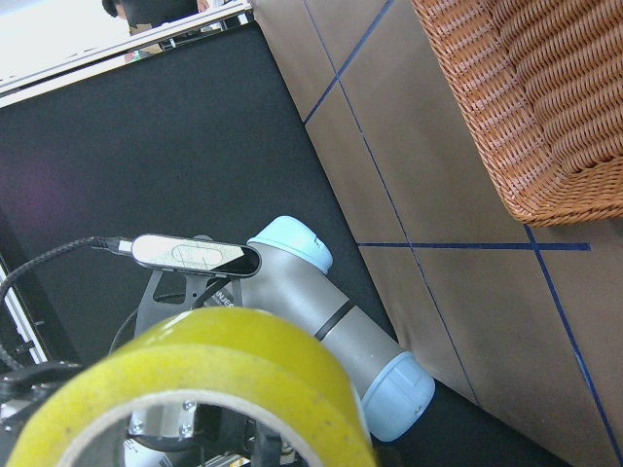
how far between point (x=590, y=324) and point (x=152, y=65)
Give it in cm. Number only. 123.4
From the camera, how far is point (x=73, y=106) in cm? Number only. 124.5
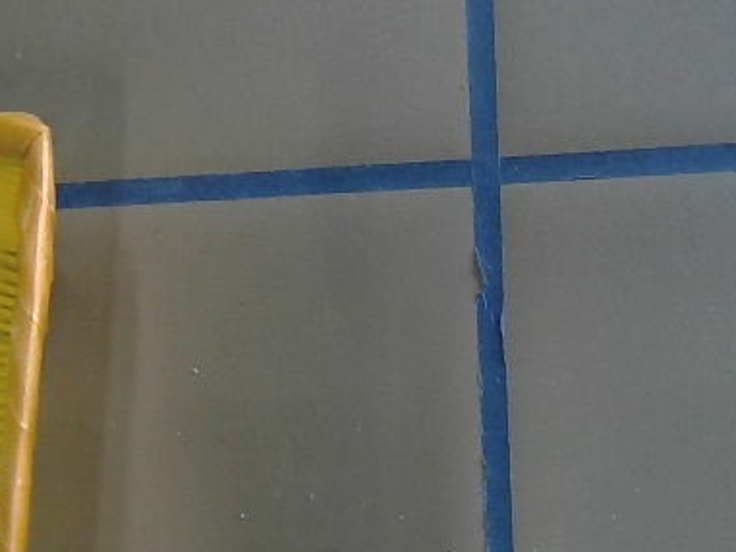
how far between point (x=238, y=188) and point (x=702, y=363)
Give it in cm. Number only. 18.3
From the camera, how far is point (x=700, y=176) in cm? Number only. 31.3
